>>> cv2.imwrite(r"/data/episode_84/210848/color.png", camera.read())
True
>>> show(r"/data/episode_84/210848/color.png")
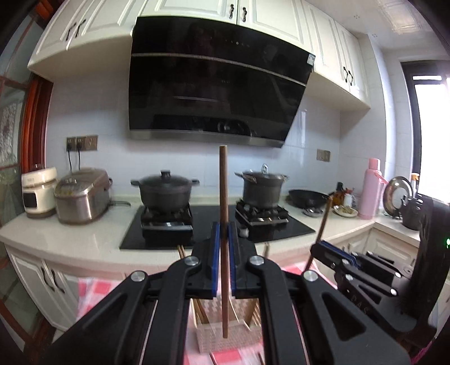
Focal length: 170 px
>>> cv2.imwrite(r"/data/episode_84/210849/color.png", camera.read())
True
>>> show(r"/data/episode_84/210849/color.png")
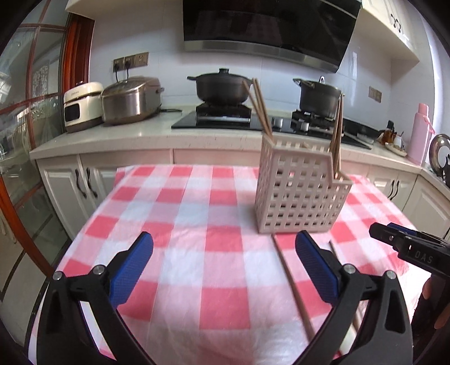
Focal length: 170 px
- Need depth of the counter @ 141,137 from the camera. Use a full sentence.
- In camera coordinates, the counter @ 141,137 has a depth of 43.4 centimetres.
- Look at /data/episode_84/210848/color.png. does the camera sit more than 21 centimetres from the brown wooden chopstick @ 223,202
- no
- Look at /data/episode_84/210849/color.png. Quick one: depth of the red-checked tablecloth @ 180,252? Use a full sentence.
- From where the picture was taken, the red-checked tablecloth @ 180,252 is about 23.2 centimetres away.
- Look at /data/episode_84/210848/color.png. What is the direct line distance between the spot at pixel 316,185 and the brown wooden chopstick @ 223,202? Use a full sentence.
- The distance separating the spot at pixel 316,185 and the brown wooden chopstick @ 223,202 is roughly 142.0 centimetres.
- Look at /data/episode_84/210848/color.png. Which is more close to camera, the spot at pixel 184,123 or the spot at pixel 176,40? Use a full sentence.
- For the spot at pixel 184,123 versus the spot at pixel 176,40, closer to the camera is the spot at pixel 176,40.
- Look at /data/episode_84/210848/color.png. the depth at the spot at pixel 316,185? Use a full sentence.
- The spot at pixel 316,185 lies at roughly 131.7 centimetres from the camera.
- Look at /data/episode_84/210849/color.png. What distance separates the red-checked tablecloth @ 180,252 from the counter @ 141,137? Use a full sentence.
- As the crow flies, the red-checked tablecloth @ 180,252 to the counter @ 141,137 is 34.9 centimetres.
